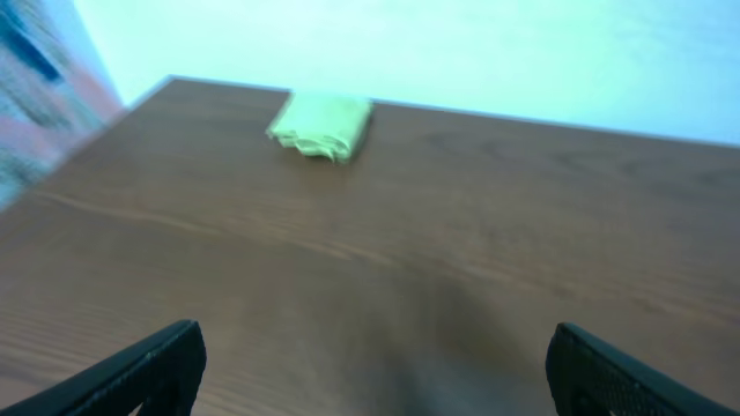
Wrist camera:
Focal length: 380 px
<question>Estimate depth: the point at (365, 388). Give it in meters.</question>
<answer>around 0.324 meters</answer>
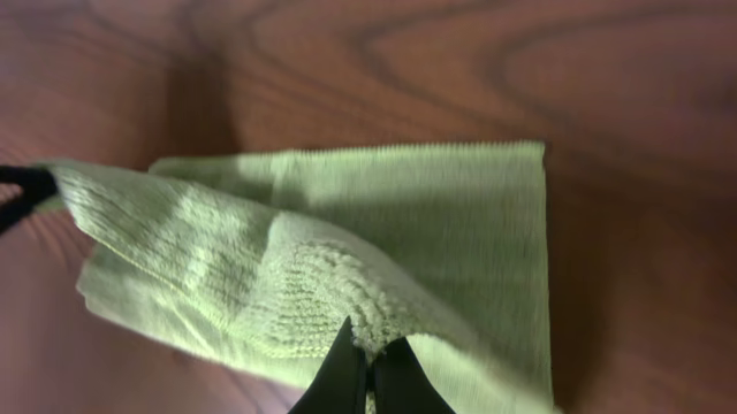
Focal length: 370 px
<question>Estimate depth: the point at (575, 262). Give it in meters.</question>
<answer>around 0.167 meters</answer>
